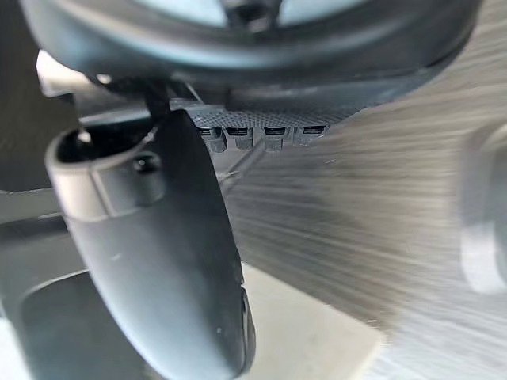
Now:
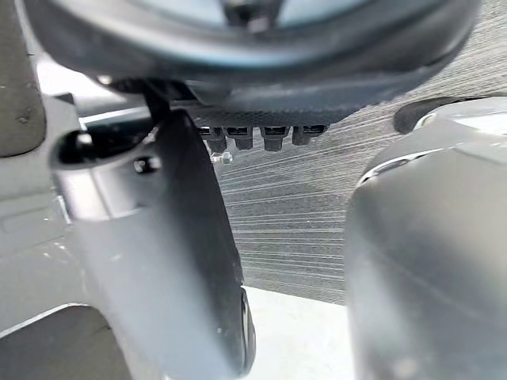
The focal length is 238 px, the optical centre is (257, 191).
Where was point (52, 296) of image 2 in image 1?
hidden
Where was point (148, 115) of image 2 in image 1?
on the gripper
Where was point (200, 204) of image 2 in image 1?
on the gripper
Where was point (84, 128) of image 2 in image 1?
on the gripper
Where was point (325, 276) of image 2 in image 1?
[324, 281]
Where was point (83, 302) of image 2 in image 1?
hidden
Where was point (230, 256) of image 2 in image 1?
on the gripper
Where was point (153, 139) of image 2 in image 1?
on the gripper
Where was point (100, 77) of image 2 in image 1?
on the gripper
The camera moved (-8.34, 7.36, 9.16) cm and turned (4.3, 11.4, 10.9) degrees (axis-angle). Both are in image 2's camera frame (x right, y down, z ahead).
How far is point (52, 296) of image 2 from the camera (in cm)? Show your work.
Match in image 1: hidden, so can't triangulate
Depth ≈ 16.5 cm
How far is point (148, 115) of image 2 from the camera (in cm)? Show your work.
Match in image 1: it moves with the camera, so can't triangulate
Depth ≈ 5.2 cm
